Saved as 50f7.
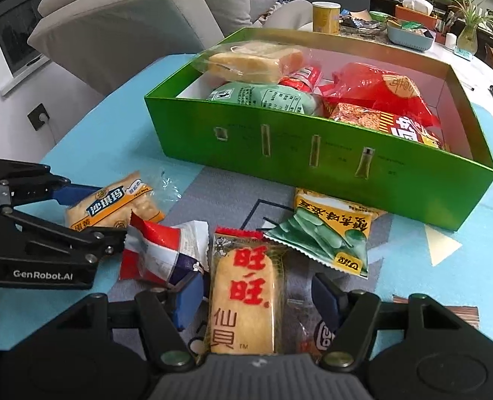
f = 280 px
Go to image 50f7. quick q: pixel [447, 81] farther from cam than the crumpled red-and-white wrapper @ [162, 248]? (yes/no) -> Yes.
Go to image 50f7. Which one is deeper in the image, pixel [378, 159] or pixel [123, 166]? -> pixel [123, 166]
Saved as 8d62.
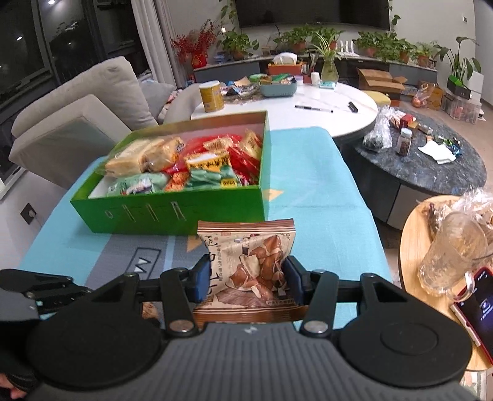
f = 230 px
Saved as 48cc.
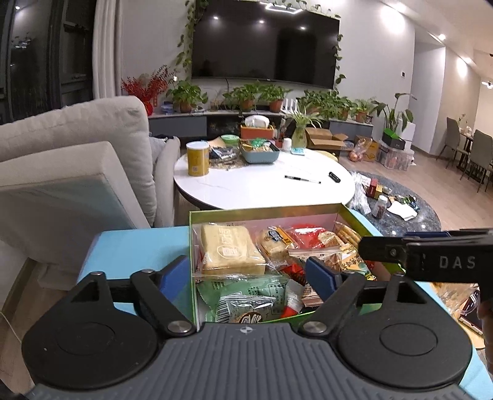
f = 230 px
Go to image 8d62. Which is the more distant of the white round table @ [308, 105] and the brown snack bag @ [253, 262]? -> white round table
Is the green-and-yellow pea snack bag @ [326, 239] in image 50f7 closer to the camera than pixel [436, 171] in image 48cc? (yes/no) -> Yes.
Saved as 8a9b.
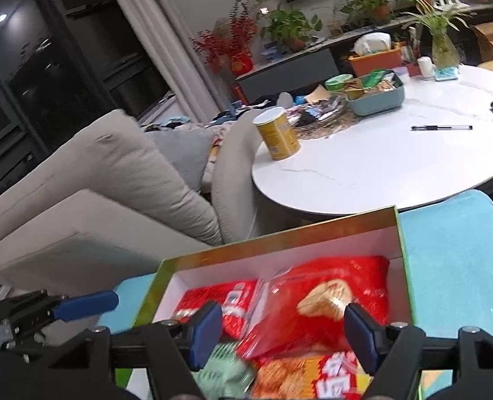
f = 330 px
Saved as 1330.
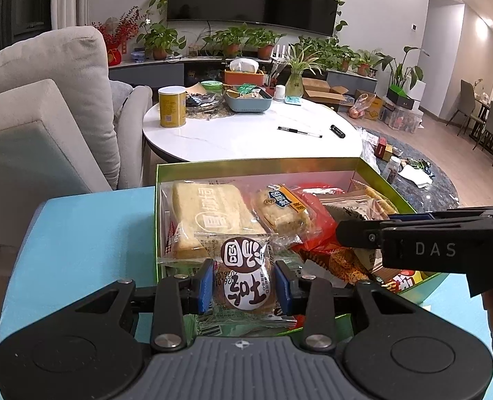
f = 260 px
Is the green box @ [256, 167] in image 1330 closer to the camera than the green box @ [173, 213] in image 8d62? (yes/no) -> No.
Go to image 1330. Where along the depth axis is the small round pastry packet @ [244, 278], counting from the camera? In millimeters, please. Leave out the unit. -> 127
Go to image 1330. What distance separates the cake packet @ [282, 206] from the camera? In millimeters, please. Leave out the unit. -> 232
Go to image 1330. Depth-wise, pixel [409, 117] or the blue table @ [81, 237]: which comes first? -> blue table @ [81, 237]
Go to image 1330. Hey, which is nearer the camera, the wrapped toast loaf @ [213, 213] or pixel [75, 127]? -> wrapped toast loaf @ [213, 213]
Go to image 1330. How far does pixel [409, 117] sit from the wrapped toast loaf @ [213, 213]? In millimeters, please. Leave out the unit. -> 2780
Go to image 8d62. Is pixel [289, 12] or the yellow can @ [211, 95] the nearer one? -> yellow can @ [211, 95]
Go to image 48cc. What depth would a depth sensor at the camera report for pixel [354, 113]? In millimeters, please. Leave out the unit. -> 2332
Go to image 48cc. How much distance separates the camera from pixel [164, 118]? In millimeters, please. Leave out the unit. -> 2009
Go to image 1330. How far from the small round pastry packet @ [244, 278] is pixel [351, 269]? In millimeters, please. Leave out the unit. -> 131
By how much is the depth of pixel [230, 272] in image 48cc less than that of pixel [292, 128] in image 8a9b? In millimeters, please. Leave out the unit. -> 569
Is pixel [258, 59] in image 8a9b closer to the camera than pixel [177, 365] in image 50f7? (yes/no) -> No.
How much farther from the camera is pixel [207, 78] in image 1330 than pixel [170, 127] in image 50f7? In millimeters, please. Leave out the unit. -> 1782
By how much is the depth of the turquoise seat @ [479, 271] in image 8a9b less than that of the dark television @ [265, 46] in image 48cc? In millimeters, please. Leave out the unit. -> 1694
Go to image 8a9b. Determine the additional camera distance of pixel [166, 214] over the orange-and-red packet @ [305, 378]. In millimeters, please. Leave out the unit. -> 396
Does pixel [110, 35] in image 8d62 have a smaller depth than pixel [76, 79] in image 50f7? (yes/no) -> No.
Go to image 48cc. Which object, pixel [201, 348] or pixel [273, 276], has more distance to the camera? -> pixel [273, 276]
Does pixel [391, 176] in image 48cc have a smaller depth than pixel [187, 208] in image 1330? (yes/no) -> No.
